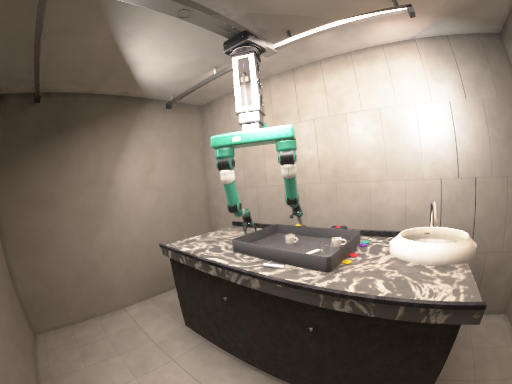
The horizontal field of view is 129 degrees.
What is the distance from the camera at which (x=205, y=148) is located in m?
3.120

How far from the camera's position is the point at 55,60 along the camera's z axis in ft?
3.545

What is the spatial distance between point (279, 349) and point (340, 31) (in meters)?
2.264

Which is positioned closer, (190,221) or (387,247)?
(387,247)

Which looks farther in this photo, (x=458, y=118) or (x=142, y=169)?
(x=142, y=169)

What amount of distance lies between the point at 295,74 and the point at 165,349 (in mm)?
2865

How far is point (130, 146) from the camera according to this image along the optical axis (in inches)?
90.43

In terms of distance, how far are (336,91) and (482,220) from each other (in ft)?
5.659

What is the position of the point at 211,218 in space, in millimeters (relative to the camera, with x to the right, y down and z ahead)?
(-637, 380, 3201)

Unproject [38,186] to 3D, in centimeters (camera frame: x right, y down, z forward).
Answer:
(-210.0, -5.3, 148.1)

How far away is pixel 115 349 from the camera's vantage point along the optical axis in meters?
1.383

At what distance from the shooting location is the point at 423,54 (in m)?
1.293

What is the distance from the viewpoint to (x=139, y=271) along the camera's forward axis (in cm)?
232.5

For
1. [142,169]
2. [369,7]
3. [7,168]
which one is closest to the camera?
[369,7]

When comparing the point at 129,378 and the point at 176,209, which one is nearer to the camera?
the point at 129,378

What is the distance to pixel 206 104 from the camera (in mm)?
3021

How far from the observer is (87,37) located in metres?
1.010

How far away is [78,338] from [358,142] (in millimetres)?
3235

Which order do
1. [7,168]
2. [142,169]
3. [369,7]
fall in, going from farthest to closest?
[142,169] → [7,168] → [369,7]

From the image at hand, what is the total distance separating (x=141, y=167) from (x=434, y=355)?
2949 millimetres

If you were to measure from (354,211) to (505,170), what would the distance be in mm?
1445

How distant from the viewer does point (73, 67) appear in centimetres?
128.7

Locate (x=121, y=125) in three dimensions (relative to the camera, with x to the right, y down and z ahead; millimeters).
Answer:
(-1527, -755, 2196)
